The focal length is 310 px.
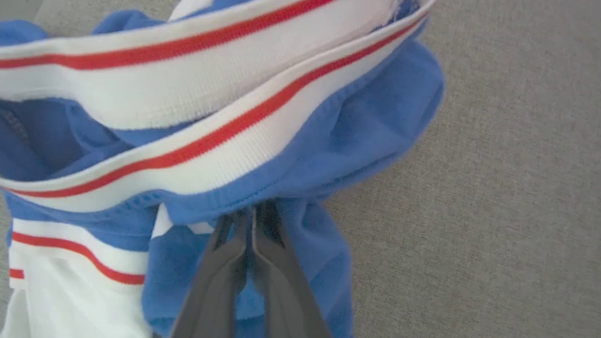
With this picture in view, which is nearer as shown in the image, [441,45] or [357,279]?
[357,279]

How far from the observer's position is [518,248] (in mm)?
176

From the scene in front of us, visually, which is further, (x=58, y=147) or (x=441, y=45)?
(x=441, y=45)

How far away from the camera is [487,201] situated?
0.588ft

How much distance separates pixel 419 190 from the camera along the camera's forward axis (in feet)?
0.575

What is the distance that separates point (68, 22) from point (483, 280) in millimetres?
293

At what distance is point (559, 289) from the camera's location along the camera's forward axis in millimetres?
174

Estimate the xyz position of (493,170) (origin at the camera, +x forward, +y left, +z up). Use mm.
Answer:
(184, -108, -1)

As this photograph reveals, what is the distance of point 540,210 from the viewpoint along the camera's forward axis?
0.599 feet

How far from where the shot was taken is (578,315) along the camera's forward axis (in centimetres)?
17.3

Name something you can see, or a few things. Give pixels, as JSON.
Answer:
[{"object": "garment", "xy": [363, 122]}]

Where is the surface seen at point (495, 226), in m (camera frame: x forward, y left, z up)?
(0.176, -0.105, -0.032)

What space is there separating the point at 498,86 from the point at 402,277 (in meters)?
0.130

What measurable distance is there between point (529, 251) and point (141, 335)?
0.675ft

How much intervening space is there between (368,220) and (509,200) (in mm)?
81

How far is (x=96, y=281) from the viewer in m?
0.137

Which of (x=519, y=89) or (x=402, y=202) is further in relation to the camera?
(x=519, y=89)

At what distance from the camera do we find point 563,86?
0.207 m
